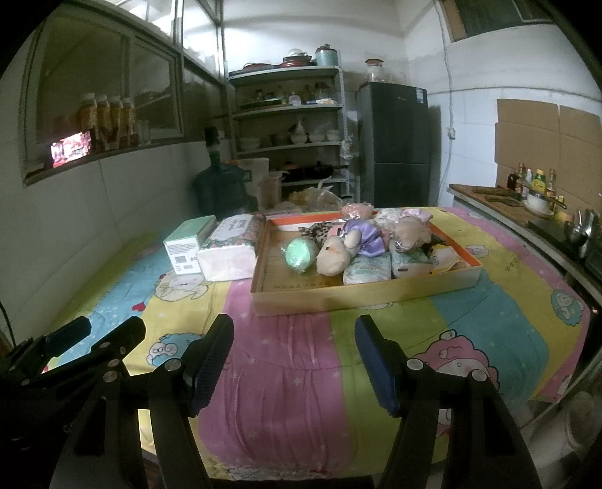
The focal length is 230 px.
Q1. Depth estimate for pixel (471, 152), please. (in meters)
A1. 1.295 meters

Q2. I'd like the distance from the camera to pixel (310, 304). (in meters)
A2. 0.242 meters

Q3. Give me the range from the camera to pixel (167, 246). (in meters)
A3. 0.322 meters

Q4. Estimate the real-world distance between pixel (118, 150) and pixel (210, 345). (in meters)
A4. 0.702 meters

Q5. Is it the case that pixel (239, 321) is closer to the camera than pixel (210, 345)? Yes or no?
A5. no

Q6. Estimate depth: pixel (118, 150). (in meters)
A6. 0.467 meters

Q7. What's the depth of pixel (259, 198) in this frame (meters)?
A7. 1.410 meters

